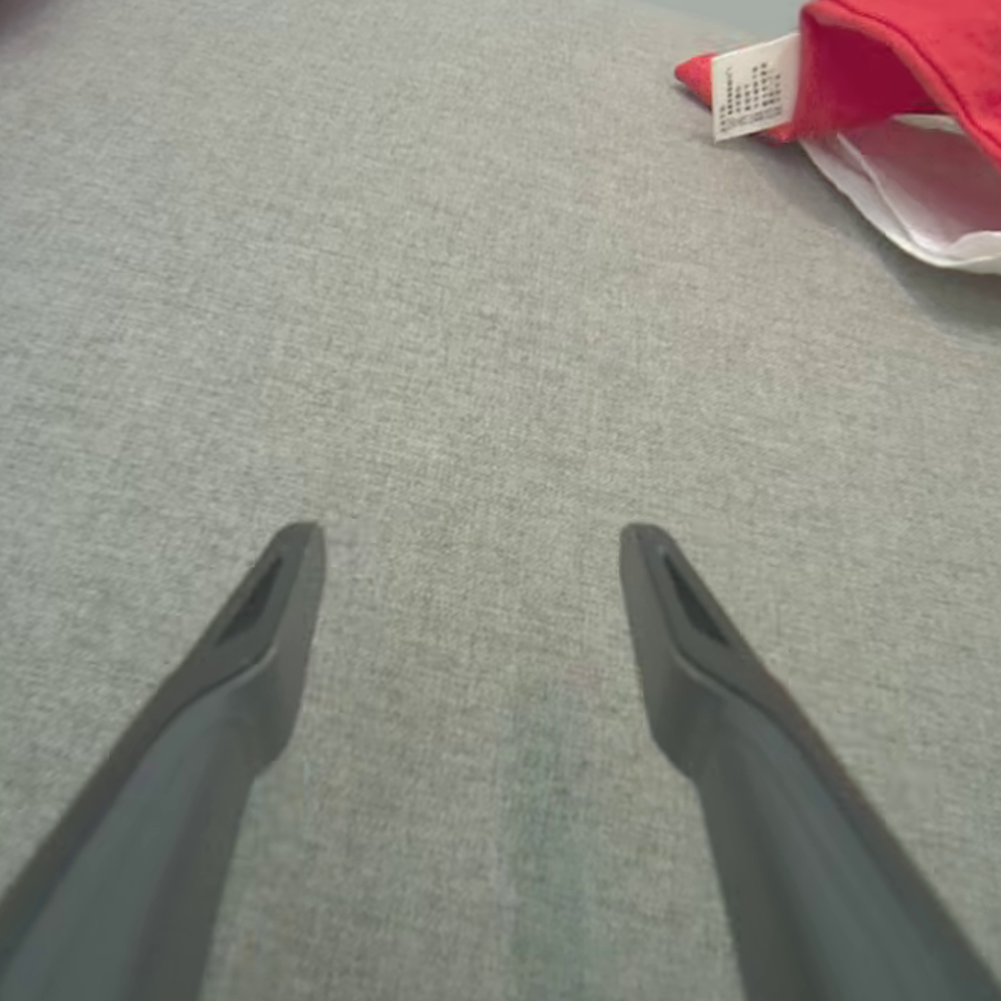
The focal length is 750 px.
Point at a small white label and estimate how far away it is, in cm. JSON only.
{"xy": [756, 73], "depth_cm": 23.0}
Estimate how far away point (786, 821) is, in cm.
6.8
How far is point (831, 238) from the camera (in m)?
0.217
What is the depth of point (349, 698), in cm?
12.3
